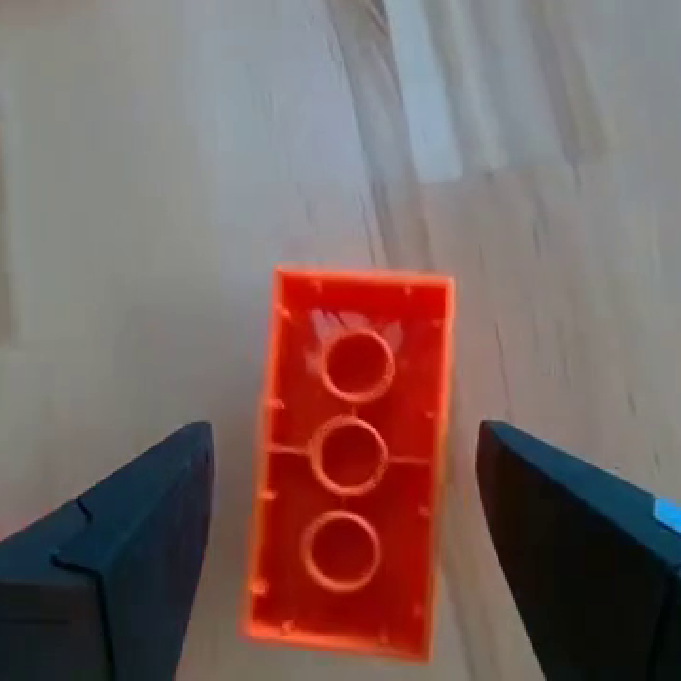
the red-orange block located at <350, 487> above/below tool axis (wrist cam) ... down 0.3 cm
the red-orange block located at <350, 487> distance from viewpoint ... 10.3 cm
